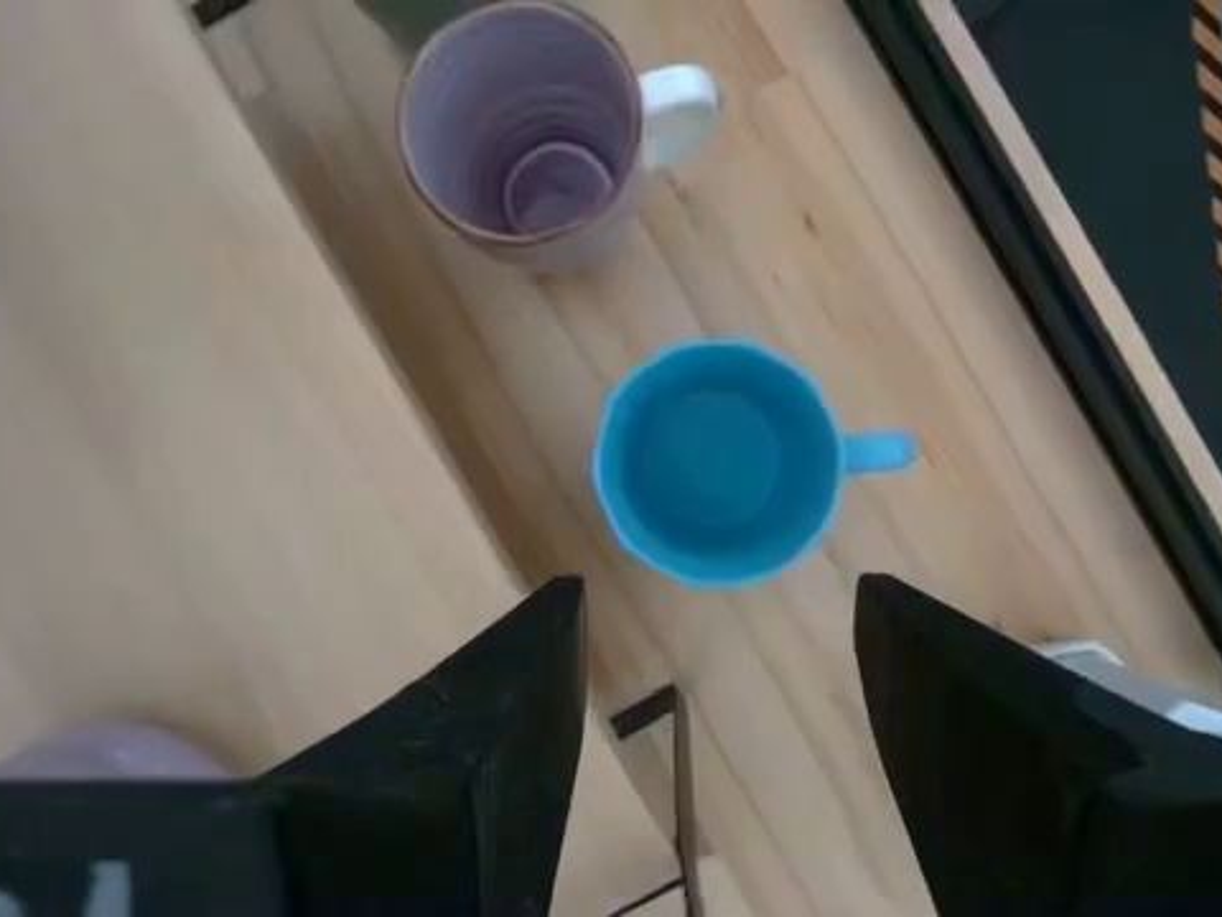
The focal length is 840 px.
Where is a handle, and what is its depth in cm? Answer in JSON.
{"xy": [877, 449], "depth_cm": 30.2}
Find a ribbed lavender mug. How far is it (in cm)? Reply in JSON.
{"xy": [538, 128], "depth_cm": 35.9}
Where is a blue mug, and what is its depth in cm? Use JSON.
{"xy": [724, 459], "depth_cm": 38.2}
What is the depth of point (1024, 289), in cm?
37.7
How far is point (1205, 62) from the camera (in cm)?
115.0
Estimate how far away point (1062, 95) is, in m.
1.15
